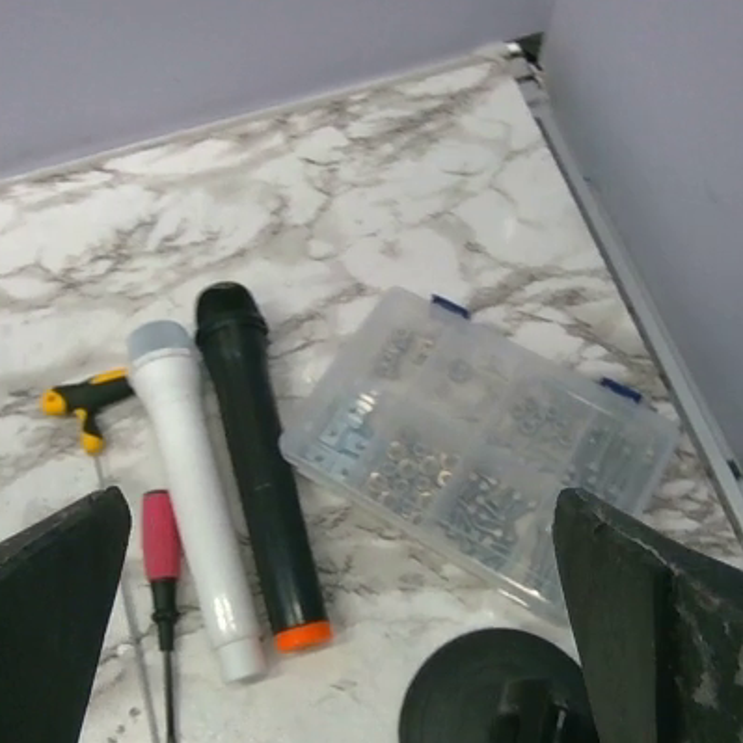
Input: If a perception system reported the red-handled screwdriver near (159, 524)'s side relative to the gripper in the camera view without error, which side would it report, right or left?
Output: left
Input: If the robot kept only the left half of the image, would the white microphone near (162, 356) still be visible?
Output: yes
